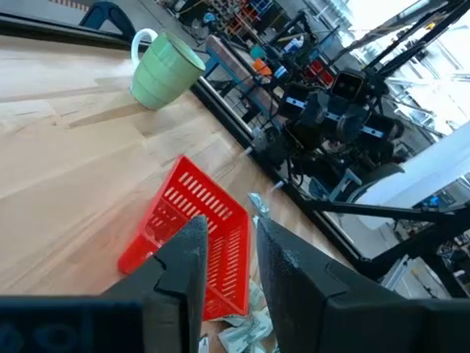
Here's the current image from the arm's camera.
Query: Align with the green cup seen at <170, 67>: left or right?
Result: left
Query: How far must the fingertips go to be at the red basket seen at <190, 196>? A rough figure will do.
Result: approximately 27 centimetres
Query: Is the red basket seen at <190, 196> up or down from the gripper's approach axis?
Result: down
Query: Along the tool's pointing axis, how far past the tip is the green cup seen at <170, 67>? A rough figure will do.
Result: approximately 40 centimetres
